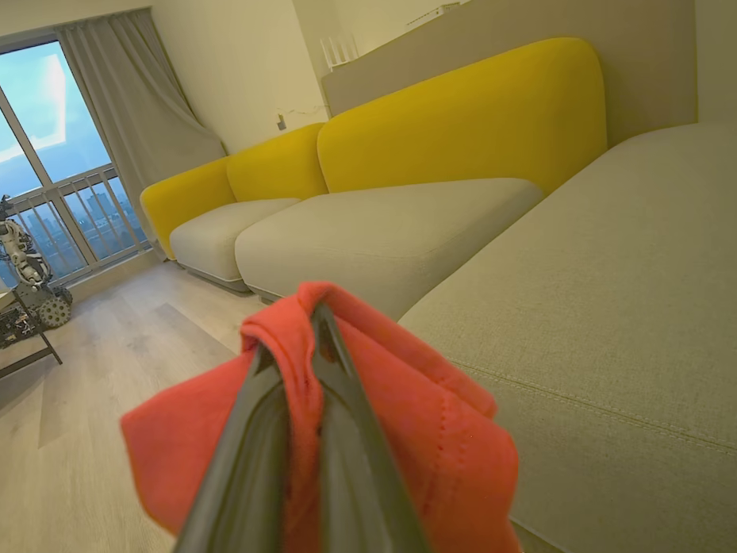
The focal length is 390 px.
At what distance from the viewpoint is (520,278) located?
633 millimetres

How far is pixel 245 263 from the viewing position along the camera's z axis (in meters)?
1.691

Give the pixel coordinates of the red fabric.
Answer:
(441, 437)

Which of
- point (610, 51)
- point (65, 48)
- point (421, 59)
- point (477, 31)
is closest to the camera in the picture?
point (610, 51)

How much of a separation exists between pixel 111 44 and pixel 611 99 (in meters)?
3.553

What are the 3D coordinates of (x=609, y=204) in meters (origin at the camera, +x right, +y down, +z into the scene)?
(0.435, -0.132, 0.758)

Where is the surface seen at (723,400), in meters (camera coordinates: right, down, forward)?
(0.319, 0.112, 0.381)

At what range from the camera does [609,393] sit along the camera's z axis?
1.399ft

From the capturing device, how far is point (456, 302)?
0.633m

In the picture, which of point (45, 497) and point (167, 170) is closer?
point (45, 497)

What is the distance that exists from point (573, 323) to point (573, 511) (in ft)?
0.705

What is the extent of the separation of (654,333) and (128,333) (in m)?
2.202

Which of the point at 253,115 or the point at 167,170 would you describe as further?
the point at 167,170

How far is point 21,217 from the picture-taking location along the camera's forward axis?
9.221 ft

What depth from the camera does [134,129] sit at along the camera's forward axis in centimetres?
300.8

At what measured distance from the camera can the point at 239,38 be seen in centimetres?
242.5

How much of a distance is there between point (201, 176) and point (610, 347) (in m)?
2.794

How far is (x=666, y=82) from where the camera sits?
1137mm
